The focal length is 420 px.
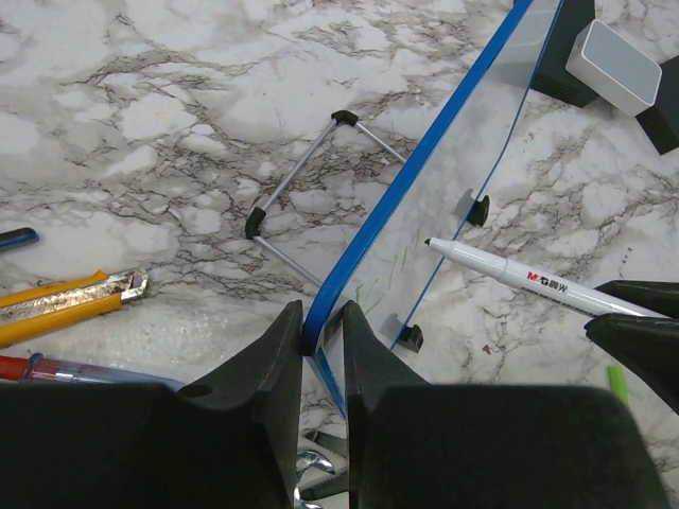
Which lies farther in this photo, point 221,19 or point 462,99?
point 221,19

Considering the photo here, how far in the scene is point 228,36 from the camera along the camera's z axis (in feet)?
1.23

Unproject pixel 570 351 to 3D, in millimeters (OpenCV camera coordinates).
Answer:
(220, 89, 398)

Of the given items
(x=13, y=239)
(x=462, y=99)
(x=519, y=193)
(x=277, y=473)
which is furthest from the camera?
(x=519, y=193)

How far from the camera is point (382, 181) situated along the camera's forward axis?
38.3cm

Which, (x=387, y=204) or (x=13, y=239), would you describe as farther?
(x=13, y=239)

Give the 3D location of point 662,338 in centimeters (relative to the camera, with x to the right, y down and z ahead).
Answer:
(10.9, 2.7, 14.0)

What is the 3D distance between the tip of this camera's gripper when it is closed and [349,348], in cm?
4.9

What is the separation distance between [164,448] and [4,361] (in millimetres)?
293

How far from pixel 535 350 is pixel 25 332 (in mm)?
406

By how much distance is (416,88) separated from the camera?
423 mm

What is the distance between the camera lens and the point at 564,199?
1.459ft

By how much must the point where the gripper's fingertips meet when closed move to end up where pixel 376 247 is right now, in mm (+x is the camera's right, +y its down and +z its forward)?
(18, -23, -2)

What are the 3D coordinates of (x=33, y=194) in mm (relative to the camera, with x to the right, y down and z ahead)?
(-224, -47, 297)

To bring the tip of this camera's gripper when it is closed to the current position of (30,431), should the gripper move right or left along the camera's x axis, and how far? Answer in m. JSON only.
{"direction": "left", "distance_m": 0.018}

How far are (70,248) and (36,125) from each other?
100 mm

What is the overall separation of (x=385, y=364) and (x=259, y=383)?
0.090 ft

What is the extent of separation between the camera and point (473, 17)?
0.47 m

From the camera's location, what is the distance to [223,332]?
31.1 centimetres

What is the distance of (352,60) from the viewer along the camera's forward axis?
40.8 centimetres

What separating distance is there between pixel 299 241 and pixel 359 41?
223 millimetres

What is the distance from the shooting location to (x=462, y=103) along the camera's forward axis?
0.16 m

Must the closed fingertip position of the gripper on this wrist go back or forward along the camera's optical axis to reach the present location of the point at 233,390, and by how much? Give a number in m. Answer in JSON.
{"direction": "back", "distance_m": 0.075}

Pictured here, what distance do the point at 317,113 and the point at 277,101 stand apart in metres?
0.04

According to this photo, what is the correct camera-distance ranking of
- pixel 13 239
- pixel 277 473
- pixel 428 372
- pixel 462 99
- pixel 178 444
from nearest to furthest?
1. pixel 178 444
2. pixel 277 473
3. pixel 462 99
4. pixel 13 239
5. pixel 428 372

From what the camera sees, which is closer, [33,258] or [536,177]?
[33,258]

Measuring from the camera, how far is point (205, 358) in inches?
11.91
